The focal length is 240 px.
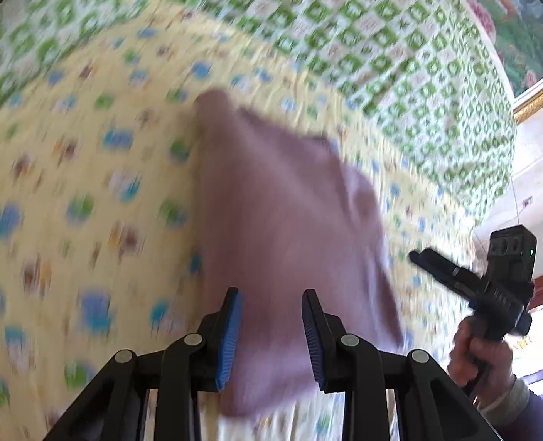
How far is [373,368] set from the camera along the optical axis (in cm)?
5.9

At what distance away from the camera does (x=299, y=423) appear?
168 mm

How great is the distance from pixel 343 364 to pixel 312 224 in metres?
0.146

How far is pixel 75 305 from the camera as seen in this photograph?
12.1 cm

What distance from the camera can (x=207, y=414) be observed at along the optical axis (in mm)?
136

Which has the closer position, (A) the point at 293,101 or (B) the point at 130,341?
(B) the point at 130,341

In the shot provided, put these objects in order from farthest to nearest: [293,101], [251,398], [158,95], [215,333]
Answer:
[293,101], [158,95], [251,398], [215,333]

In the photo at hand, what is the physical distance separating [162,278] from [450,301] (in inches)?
24.97

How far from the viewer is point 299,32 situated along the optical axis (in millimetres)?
321

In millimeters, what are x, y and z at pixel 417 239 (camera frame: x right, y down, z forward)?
(313, 38, 437)

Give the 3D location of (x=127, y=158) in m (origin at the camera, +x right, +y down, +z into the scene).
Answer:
(-0.135, -0.060, 0.188)

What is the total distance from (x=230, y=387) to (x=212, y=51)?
15.52 inches

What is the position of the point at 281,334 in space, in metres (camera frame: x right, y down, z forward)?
(0.007, 0.077, 0.147)

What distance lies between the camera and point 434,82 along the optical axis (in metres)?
0.339

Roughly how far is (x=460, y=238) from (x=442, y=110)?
468mm

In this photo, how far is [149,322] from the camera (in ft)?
0.496

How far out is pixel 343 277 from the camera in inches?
8.11

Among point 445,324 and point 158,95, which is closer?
point 158,95

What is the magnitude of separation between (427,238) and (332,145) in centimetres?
36.6

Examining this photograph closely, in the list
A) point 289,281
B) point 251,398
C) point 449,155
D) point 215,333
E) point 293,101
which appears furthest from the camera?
point 449,155

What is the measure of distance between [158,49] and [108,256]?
0.894 ft

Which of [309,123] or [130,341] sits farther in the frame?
[309,123]

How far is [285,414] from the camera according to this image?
16.7cm
